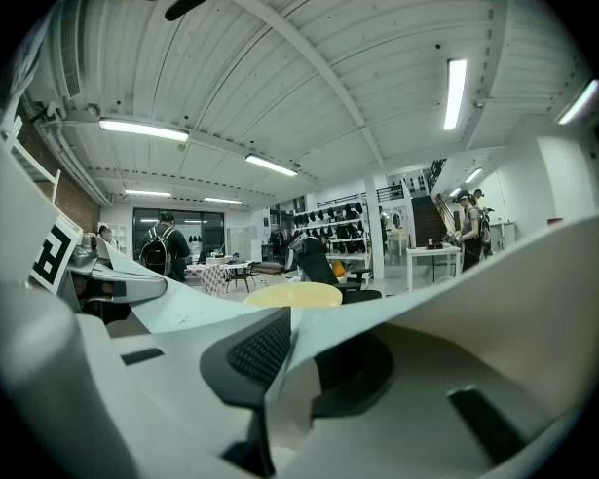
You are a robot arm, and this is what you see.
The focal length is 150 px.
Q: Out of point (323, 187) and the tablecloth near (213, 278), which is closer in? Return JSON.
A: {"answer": "tablecloth near (213, 278)"}
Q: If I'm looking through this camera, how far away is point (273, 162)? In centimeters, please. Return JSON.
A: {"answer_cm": 247.3}
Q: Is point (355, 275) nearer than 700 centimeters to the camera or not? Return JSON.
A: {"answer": true}
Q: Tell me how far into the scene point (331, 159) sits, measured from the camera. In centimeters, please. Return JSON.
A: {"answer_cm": 307.8}
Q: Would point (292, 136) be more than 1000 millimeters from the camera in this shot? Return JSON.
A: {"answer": true}
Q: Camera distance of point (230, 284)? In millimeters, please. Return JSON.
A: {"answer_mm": 3667}
